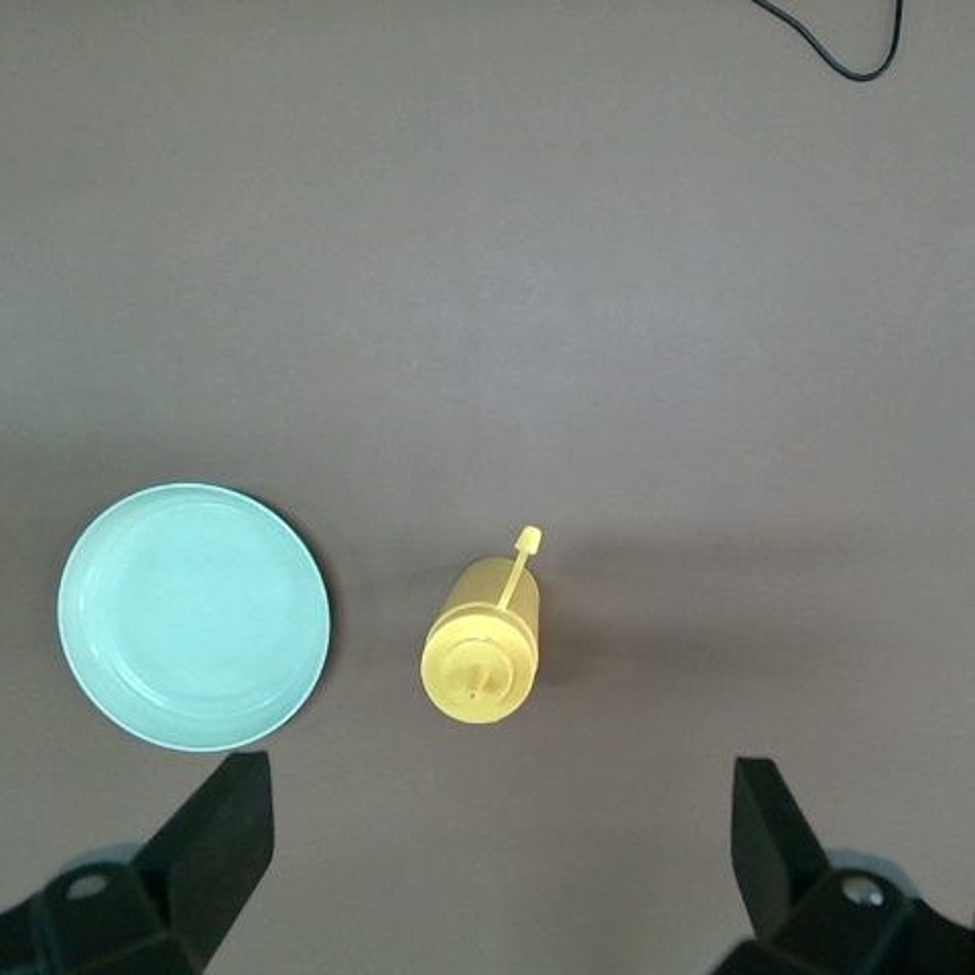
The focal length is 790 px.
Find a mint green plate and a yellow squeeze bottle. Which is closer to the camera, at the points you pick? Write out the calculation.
Mint green plate: pixel (193, 594), depth ≈ 57.9 cm
Yellow squeeze bottle: pixel (482, 644), depth ≈ 41.3 cm
Depths: 41.3 < 57.9
Closer to the camera: yellow squeeze bottle
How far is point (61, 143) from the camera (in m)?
0.56
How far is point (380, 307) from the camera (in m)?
0.57
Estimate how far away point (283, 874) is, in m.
0.61
